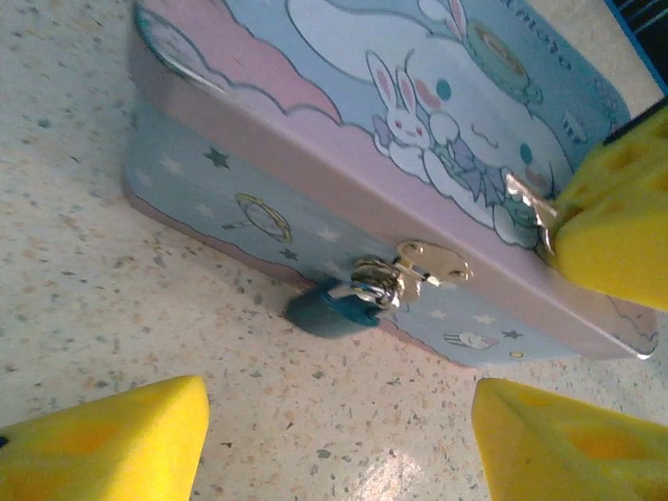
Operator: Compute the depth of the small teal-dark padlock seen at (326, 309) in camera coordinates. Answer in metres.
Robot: The depth is 0.134 metres.
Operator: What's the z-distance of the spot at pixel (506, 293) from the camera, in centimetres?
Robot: Around 11.2 centimetres.
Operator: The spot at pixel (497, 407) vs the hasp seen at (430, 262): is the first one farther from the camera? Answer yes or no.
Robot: no
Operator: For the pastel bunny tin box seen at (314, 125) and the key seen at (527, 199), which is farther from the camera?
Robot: It would be the key.
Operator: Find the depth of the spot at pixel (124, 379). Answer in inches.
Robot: Roughly 4.7 inches from the viewpoint.
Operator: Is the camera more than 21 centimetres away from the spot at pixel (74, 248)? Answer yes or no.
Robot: no
